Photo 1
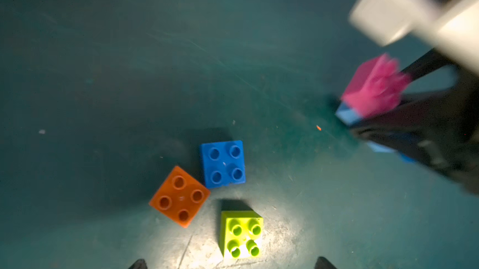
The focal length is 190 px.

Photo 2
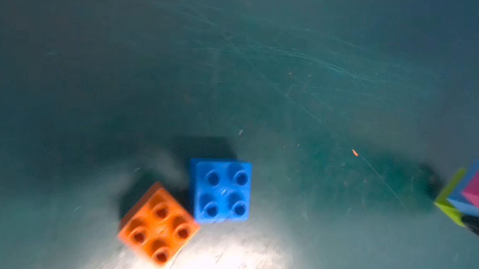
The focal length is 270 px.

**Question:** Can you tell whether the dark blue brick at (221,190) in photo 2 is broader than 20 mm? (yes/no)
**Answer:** Yes

